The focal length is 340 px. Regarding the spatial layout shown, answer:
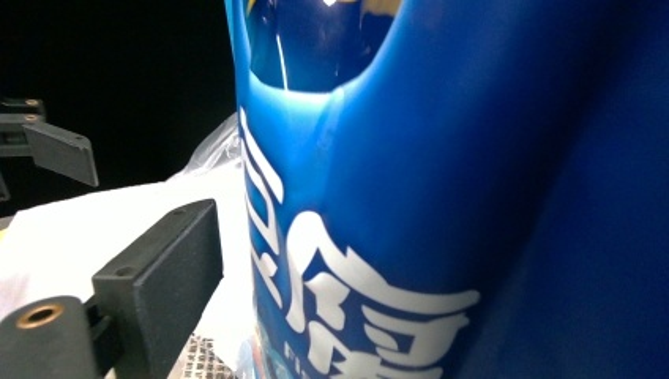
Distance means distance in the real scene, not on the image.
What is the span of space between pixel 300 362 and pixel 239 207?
0.14 meters

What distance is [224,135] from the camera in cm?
22.0

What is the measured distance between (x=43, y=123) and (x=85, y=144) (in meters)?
0.03

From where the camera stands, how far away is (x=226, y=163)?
20.1cm

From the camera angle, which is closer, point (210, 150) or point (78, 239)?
point (210, 150)

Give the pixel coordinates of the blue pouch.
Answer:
(442, 196)

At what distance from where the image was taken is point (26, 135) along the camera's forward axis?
178mm

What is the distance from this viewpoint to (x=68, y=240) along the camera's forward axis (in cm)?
26.7

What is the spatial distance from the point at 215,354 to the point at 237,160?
108mm

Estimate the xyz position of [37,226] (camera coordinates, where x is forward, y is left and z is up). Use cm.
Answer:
(27.8, 24.3, -3.1)

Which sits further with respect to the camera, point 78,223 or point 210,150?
point 78,223

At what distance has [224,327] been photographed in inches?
7.80

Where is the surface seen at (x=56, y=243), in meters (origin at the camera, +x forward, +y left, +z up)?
(0.264, 0.215, -0.042)

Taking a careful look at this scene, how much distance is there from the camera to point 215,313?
0.20 m

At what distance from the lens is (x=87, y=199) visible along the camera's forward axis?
0.31 meters

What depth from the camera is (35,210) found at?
292 mm

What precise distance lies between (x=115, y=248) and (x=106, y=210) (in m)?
0.05
